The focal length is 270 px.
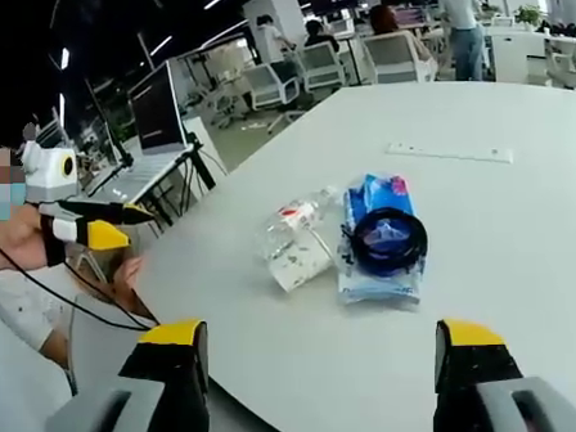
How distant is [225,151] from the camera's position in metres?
3.47

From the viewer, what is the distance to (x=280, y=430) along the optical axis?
0.23 m

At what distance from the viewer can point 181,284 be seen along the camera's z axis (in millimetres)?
485

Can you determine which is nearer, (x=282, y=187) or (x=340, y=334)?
(x=340, y=334)

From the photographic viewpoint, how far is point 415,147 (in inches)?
22.12

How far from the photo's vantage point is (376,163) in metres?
0.57

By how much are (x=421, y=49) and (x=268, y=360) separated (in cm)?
259.1

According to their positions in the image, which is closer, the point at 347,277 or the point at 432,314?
the point at 432,314

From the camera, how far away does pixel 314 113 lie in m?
1.00

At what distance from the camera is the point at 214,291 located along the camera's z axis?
44.3 cm

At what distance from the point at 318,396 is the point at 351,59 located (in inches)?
147.38

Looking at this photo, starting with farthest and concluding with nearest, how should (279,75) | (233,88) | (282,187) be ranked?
(233,88) > (279,75) > (282,187)

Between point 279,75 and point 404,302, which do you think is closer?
point 404,302

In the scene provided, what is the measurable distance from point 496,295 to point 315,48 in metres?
3.05

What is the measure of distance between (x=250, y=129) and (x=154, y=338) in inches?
160.99

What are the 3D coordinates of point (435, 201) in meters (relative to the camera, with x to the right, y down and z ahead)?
(0.247, -0.023, 0.412)

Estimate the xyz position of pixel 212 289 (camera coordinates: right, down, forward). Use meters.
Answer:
(-0.131, 0.127, 0.446)

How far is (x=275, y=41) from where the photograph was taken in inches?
126.09

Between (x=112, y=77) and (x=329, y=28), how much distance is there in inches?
181.01

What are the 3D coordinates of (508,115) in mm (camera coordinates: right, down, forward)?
(599, -274, 525)

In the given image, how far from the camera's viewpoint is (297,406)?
0.25 metres

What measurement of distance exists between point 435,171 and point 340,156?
9.80 inches

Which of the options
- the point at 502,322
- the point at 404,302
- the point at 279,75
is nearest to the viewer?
the point at 502,322
